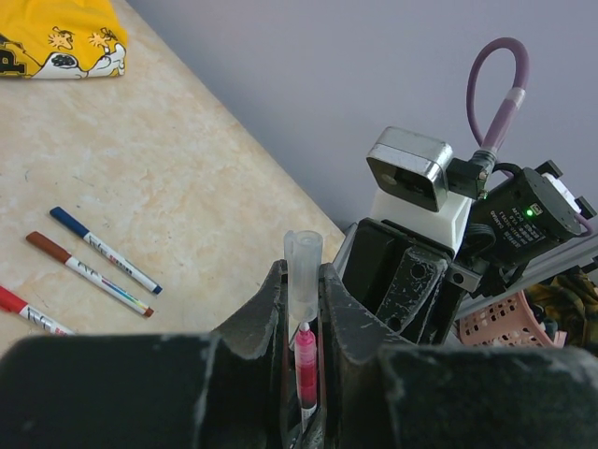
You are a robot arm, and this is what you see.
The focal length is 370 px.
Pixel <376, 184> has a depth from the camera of 76.1cm.
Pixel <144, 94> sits 59.3cm from the camera.
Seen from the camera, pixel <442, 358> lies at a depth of 3.3cm.
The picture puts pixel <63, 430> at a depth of 2.9cm.
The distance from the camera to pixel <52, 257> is 36.2cm.
